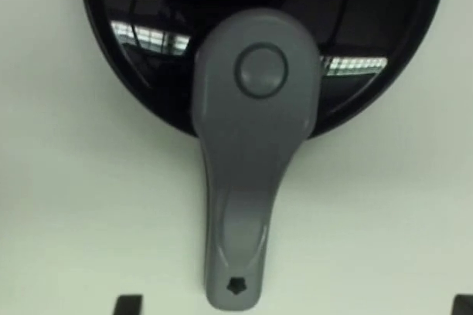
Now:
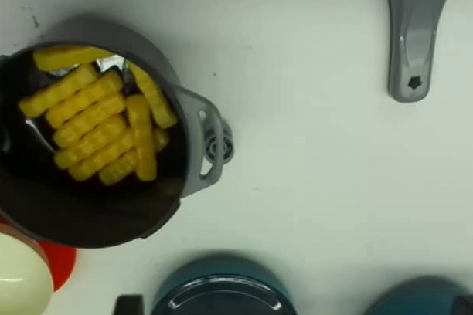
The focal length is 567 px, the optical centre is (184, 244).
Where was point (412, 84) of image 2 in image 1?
[234, 286]
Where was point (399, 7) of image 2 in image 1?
[215, 179]
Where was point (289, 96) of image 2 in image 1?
[54, 275]
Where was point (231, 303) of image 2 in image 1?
out of view
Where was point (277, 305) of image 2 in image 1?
out of view
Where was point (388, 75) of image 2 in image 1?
[203, 267]
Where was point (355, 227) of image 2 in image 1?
out of view
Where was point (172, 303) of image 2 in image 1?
out of view
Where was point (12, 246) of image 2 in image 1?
out of view
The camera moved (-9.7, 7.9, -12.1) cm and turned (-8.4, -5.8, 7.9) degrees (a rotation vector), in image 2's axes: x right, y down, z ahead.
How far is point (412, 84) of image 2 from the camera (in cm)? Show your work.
In image 1: (234, 286)
Lens distortion: small
With the camera's turn undone = (234, 286) rotated by (8.4, 5.8, -7.9) degrees = (292, 192)
Shift in x = 292 - 412 = -120 px
Pixels from centre = 292 - 184 = 108 px
Depth = (focal length * move right - pixels from centre * move ahead) / shift = (567 * (-9.7) - 108 * (-12.1)) / (-120) = (-5499.9 - (-1306.8)) / (-120) = -4193.1 / (-120) = 34.9 cm
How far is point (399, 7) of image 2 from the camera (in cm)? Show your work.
In image 1: (215, 179)
Lens distortion: small
With the camera's turn undone = (215, 179) rotated by (8.4, 5.8, -7.9) degrees = (259, 84)
Shift in x = 259 - 399 = -140 px
Pixels from centre = 259 - 184 = 75 px
Depth = (focal length * move right - pixels from centre * move ahead) / shift = (567 * (-9.7) - 75 * (-12.1)) / (-140) = (-5499.9 - (-907.5)) / (-140) = -4592.4 / (-140) = 32.8 cm
